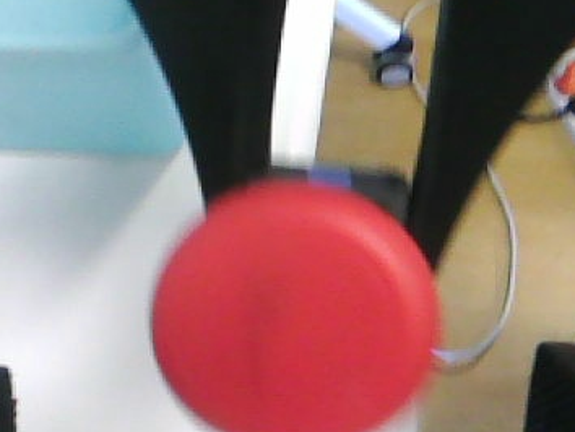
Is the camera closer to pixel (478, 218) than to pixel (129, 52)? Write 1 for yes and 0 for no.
0
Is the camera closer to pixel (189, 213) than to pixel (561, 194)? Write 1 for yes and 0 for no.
1
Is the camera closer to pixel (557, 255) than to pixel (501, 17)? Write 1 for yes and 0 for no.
0
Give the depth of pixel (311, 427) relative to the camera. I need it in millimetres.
106 millimetres.
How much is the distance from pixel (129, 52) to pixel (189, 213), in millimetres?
97 millimetres.
